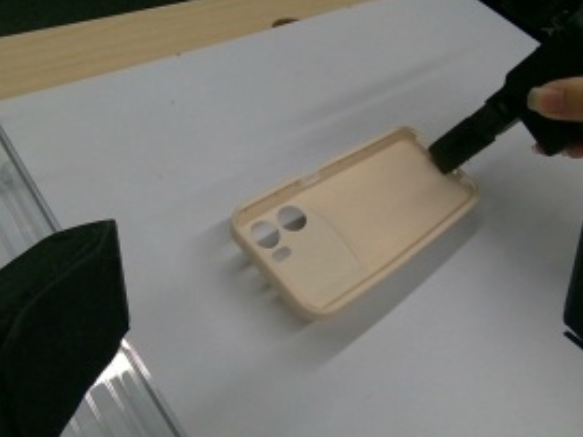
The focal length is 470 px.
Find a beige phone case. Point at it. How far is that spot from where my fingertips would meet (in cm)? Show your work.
Where the fingertips would meet: at (358, 246), depth ≈ 11.2 cm
Beige phone case: at (329, 232), depth ≈ 29.1 cm
Ahead = object depth − fingertip depth = 29.1 − 11.2 = 17.9 cm
Right of the fingertips ≈ -0.2 cm
Down from the fingertips ≈ -0.5 cm
Straight-line distance = √(ahead² + right² + down²) = √(17.9² + (-0.2)² + (-0.5)²) = 17.9 cm
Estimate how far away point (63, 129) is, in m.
0.31
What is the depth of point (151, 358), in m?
0.24
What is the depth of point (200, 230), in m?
0.29
